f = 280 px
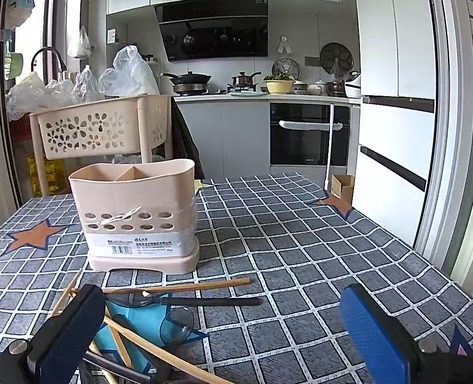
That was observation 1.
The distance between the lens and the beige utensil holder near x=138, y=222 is 315 millimetres.
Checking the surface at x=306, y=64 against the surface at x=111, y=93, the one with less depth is the surface at x=111, y=93.
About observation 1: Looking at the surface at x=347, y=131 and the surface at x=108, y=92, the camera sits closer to the surface at x=108, y=92.
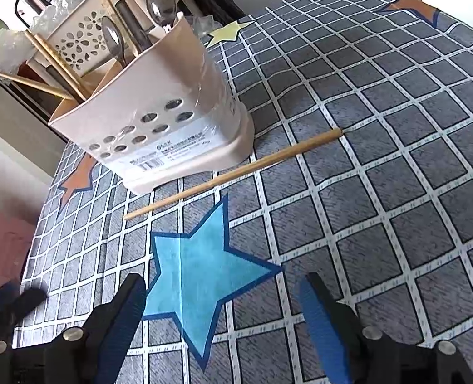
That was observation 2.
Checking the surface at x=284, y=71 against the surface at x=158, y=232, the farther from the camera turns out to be the surface at x=284, y=71.
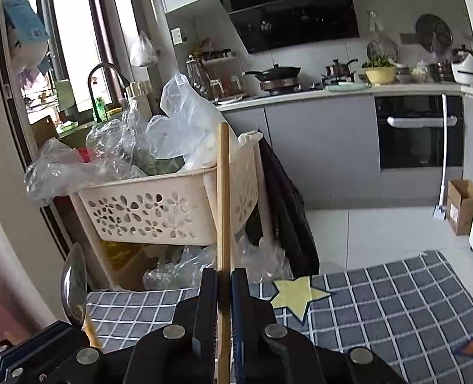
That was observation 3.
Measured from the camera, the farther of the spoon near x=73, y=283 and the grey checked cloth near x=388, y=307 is the grey checked cloth.
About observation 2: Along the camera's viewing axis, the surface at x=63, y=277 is 297 millimetres out.
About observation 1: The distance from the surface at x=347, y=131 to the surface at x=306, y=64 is 809 millimetres.
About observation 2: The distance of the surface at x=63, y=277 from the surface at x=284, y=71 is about 376 millimetres.
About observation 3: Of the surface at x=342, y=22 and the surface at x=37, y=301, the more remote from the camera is the surface at x=342, y=22.
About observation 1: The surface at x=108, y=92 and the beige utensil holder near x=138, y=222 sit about 542 millimetres from each other.
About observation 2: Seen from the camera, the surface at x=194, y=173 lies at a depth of 277 millimetres.
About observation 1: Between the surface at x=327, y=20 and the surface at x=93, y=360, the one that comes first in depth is the surface at x=93, y=360.
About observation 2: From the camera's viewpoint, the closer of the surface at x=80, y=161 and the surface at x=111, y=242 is the surface at x=111, y=242.
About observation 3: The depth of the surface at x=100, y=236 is 598 millimetres.
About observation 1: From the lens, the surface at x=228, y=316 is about 267 millimetres away.
